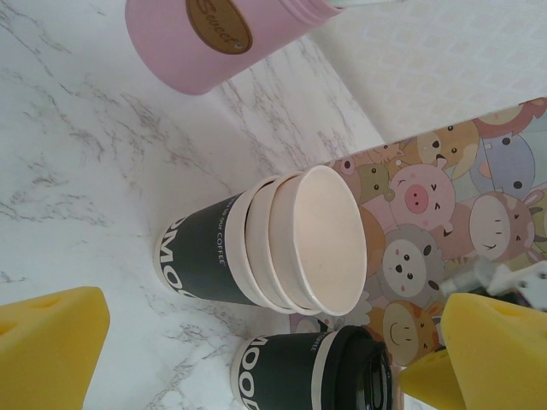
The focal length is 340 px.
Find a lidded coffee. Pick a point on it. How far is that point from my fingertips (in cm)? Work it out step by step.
Where the fingertips would meet: at (275, 307), depth ≈ 9.5 cm
Lidded coffee: at (303, 376), depth ≈ 24.1 cm
Ahead = object depth − fingertip depth = 24.1 − 9.5 = 14.6 cm
Right of the fingertips ≈ 2.2 cm
Down from the fingertips ≈ 9.5 cm
Distance = √(ahead² + right² + down²) = √(14.6² + 2.2² + 9.5²) = 17.6 cm
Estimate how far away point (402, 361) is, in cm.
29.4
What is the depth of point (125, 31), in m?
0.28
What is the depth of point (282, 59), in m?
0.47
